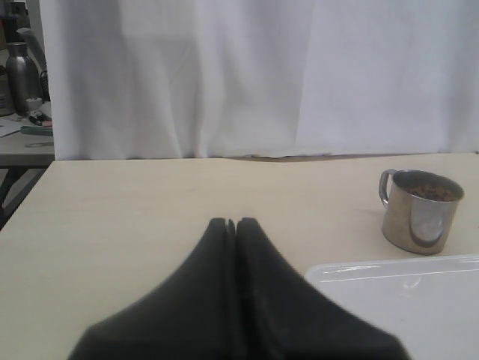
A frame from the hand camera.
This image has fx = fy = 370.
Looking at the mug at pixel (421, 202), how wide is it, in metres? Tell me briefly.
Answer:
About 0.096 m across.
